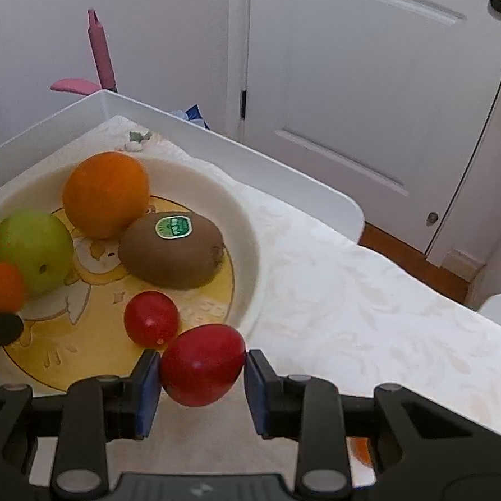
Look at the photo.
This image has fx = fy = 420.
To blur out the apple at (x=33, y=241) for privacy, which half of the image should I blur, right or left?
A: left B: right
A
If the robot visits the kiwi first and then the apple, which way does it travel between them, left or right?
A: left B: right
A
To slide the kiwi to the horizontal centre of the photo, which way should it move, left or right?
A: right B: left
A
